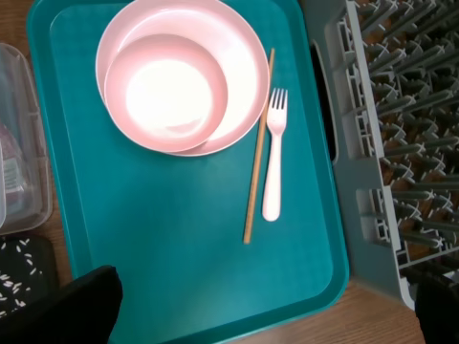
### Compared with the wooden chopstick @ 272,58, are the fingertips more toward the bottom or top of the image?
bottom

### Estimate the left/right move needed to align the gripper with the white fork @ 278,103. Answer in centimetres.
1.1 cm to the right

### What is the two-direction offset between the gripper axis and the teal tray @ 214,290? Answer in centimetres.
6.3 cm to the left / 20.7 cm down

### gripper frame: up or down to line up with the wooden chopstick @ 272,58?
up

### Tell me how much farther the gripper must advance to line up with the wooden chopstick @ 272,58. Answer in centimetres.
34.0 cm

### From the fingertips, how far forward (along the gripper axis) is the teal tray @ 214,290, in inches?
7.5 in

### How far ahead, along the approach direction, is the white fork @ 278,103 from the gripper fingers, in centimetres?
31.0 cm

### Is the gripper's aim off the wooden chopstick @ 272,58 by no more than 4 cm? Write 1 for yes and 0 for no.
1

